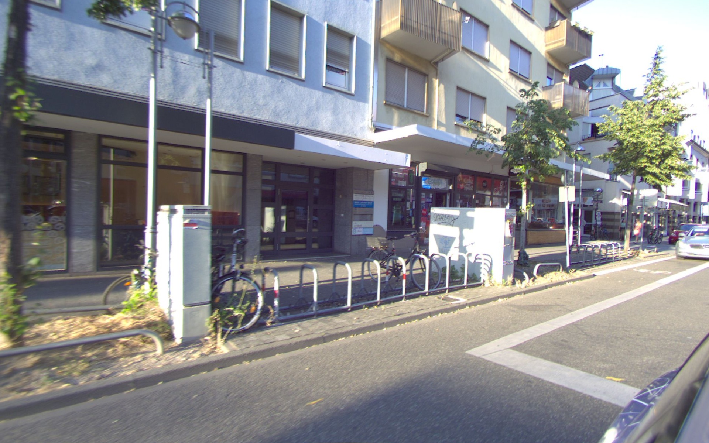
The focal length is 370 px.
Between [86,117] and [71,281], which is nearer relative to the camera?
[86,117]

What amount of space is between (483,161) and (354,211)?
294 inches

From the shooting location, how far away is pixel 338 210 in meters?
12.2

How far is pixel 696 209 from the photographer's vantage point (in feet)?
144

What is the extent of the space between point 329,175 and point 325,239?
220cm

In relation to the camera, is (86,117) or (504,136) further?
(504,136)

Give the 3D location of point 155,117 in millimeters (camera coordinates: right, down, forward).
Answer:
(-3035, -1494, 5727)

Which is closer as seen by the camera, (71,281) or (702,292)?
(71,281)

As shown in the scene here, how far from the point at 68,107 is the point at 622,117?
20.8m

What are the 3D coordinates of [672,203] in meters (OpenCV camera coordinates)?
(27.77, -1.09, 31.53)

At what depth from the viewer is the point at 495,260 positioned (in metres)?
8.06

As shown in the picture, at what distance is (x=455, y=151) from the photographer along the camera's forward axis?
45.5 ft

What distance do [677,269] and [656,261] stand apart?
265cm

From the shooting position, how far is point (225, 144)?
853cm

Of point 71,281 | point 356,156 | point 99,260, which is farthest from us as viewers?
point 356,156

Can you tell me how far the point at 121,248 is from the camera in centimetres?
783

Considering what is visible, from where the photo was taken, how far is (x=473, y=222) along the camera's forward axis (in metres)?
8.48

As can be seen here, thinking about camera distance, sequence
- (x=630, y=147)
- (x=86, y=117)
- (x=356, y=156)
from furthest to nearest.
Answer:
1. (x=630, y=147)
2. (x=356, y=156)
3. (x=86, y=117)

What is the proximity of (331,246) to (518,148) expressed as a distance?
6.41 meters

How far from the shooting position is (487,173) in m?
16.2

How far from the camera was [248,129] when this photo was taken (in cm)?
759

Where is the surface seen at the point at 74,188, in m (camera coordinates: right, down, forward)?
(-5.42, -0.56, 7.20)

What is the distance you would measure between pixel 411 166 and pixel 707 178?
52.5m
